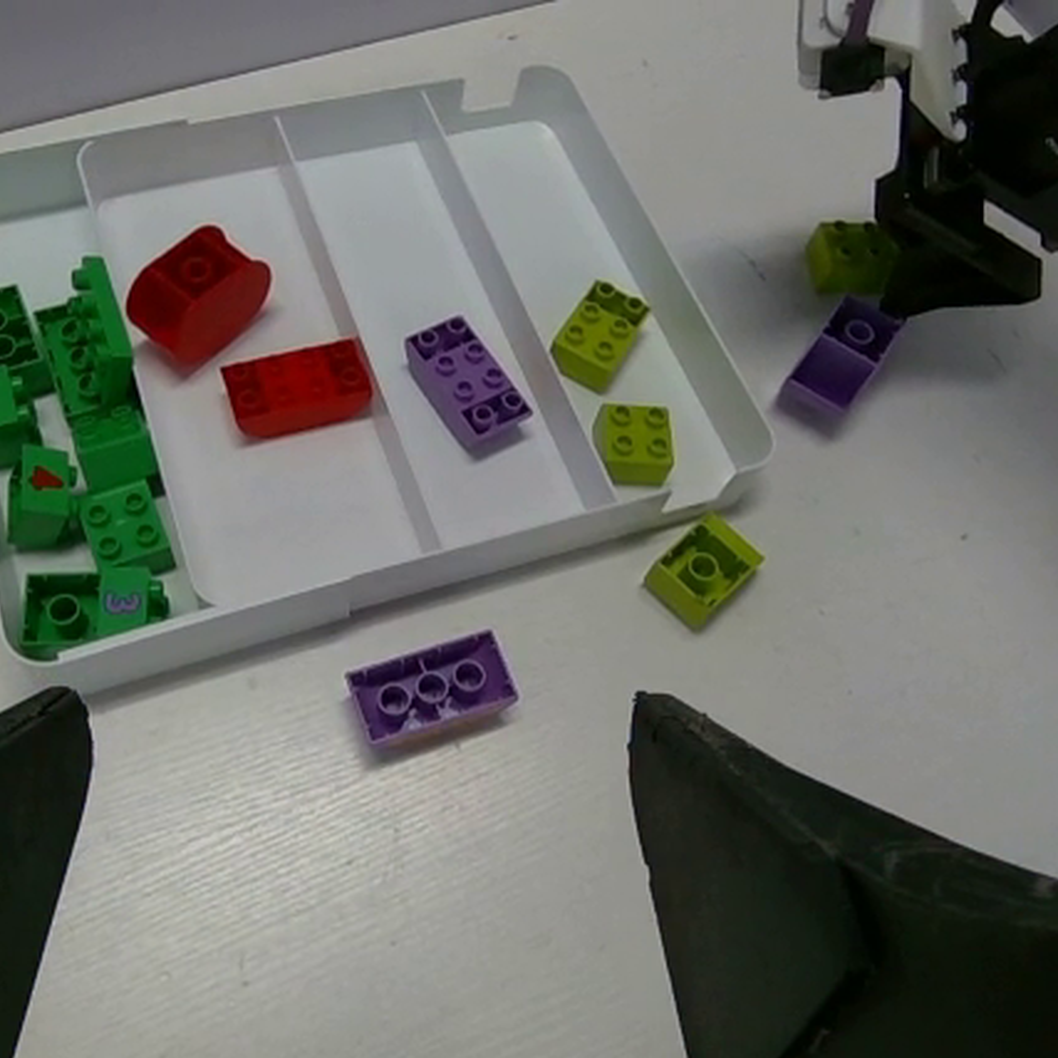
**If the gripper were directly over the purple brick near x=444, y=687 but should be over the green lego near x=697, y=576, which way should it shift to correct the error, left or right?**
right

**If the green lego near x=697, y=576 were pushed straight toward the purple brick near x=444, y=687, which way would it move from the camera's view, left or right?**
left

